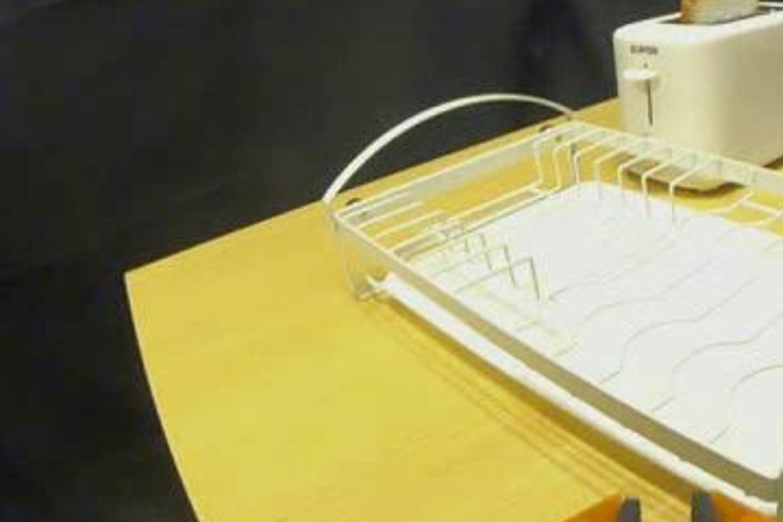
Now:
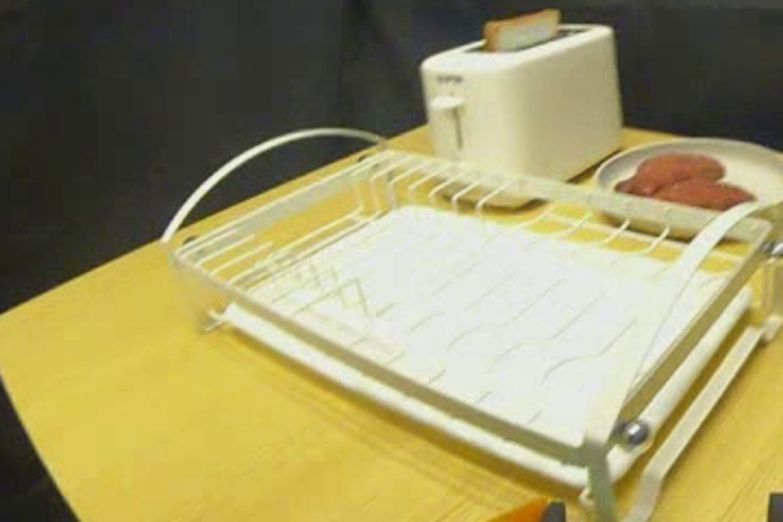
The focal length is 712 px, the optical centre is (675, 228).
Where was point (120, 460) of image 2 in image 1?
[241, 432]
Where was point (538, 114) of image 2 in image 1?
[735, 92]
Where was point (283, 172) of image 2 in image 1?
[460, 138]
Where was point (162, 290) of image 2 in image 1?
[318, 252]
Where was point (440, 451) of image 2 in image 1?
[604, 458]
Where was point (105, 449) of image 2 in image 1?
[226, 418]
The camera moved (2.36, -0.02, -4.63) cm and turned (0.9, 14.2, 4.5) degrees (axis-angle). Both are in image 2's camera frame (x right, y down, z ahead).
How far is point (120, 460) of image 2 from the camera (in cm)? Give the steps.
In image 1: (241, 432)
Lens distortion: too large to triangulate
Estimated depth ≈ 31.9 cm
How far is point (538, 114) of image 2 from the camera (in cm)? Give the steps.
In image 1: (735, 92)
Lens distortion: too large to triangulate
Estimated depth ≈ 66.2 cm
